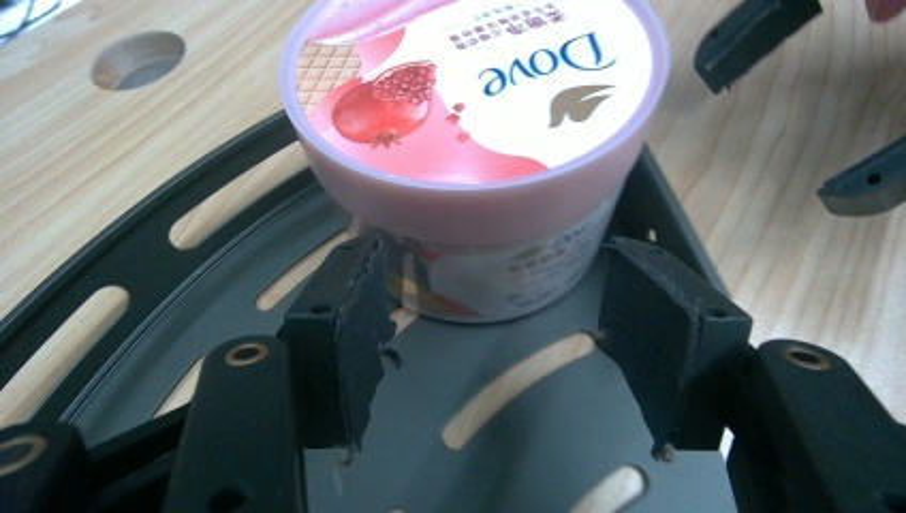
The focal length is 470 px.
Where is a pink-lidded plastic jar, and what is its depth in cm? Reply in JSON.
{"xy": [471, 105], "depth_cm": 10.6}
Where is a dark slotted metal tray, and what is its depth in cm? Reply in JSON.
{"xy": [567, 432], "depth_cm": 13.5}
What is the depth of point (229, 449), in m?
0.052
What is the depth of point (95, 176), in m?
0.203
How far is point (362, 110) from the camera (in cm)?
10.8
